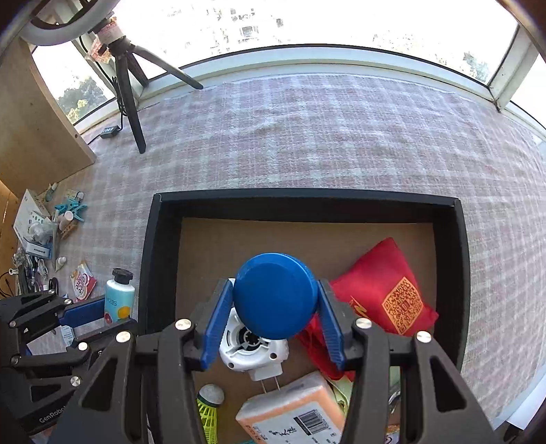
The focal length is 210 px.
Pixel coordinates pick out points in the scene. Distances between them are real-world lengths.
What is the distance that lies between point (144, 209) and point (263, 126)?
190 mm

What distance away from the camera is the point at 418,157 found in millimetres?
219

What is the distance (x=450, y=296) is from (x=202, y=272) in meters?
0.259

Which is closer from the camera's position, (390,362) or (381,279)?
(390,362)

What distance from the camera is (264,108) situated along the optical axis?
0.269 meters

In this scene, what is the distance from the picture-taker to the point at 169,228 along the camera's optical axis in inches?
8.01

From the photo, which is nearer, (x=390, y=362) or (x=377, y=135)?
(x=390, y=362)

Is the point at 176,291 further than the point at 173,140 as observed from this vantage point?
No

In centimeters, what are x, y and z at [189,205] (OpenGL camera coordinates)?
(-8.2, 1.6, -19.9)

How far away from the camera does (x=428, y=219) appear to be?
0.606ft

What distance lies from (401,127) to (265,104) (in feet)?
0.638

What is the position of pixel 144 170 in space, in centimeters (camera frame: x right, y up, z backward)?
(-18.9, 7.6, -26.6)

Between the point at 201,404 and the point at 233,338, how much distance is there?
100 millimetres

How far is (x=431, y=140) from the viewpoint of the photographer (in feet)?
0.736

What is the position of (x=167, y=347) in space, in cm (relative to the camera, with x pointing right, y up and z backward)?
(-3.8, -4.5, -6.0)

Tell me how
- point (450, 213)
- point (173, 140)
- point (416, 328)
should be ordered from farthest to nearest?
point (173, 140), point (450, 213), point (416, 328)

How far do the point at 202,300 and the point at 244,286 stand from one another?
116 millimetres

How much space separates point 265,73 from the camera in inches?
11.73

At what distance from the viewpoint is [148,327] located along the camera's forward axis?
0.156 meters

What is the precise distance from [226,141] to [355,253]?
20.5cm

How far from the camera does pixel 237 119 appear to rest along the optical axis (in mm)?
268

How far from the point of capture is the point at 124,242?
235mm

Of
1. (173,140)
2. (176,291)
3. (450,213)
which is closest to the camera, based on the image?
(450,213)
